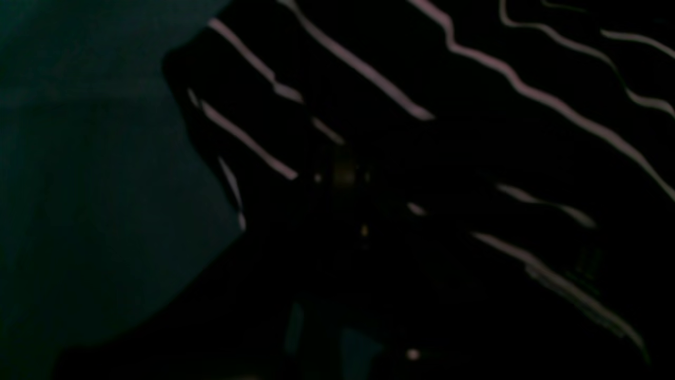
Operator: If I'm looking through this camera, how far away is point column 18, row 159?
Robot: Looks like 5 inches.
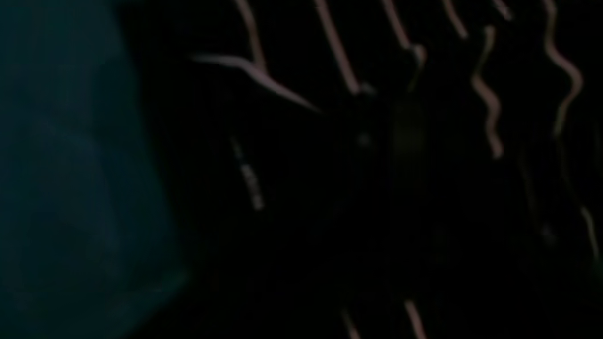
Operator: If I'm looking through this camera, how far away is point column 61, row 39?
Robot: Looks like 7 inches.
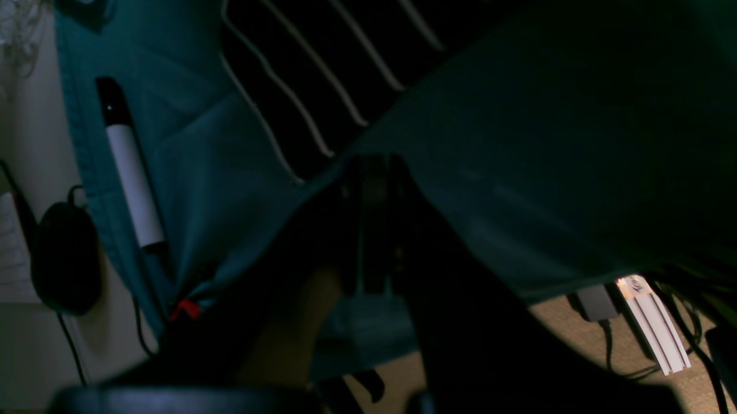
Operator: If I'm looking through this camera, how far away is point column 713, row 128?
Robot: Looks like 5 inches.
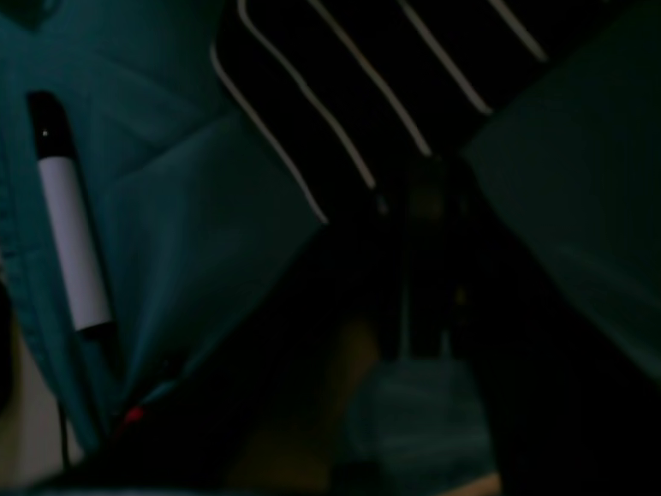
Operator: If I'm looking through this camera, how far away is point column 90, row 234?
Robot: Looks like 12 inches.
